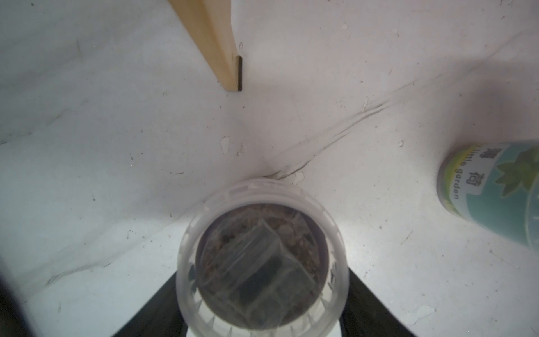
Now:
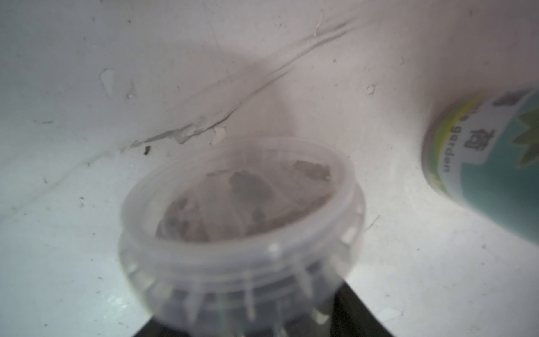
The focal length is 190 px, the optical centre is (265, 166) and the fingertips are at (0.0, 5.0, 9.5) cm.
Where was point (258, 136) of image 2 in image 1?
[325, 177]
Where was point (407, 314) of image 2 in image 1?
[439, 310]
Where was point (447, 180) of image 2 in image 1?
[457, 205]
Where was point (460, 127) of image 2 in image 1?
[461, 169]
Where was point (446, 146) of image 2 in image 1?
[454, 182]
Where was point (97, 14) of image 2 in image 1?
[223, 104]
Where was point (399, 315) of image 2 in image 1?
[434, 311]
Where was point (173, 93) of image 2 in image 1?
[268, 151]
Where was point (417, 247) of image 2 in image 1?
[441, 254]
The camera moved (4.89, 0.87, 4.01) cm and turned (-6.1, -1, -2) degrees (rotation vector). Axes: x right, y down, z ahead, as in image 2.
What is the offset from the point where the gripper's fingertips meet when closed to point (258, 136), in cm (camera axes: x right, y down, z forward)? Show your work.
Same point in image 1: (325, 177)
Lens distortion: small
With the camera's turn undone = (325, 177) rotated by (6.1, 1, 2) degrees = (329, 159)
Parallax in x = 329 - 258 = 71 px
Pixels from centre = 329 - 265 = 64 px
Depth = (focal length * move right - pixels from centre * move ahead) / parallax = (190 * 4.89 - 64 * 4.01) / 71 = (929.1 - 256.64) / 71 = 672.46 / 71 = 9.5 cm
Right of the camera = (x - centre x) * depth / focal length = (258 - 265) * 9.5 / 190 = -0.3 cm
Down from the camera = (y - centre y) * depth / focal length = (136 - 166) * 9.5 / 190 = -1.5 cm
Offset = (right, down, depth) - fingertips = (-0.3, -1.5, 9.5) - (0.0, 5.0, 9.5) = (-0.3, -6.5, 0.0) cm
Would the fingertips close on that exact spot? no
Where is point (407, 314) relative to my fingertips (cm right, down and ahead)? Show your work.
Same point in image 1: (439, 310)
Lens distortion: small
With the camera's turn undone = (439, 310) rotated by (6.1, 1, 2) degrees = (428, 288)
Parallax in y = 288 - 314 = -26 px
Pixels from centre = 288 - 166 = 122 px
Depth = (focal length * move down - pixels from centre * move ahead) / parallax = (190 * 0.87 - 122 * 4.01) / (-26) = (165.3 - 489.22) / (-26) = -323.92 / (-26) = 12.5 cm
Right of the camera ~ 9.4 cm
Down from the camera ~ 9.2 cm
Offset = (right, down, depth) - fingertips = (9.4, 9.2, 12.5) - (0.0, 5.0, 9.5) = (9.4, 4.2, 3.0) cm
Would the fingertips close on that exact spot? no
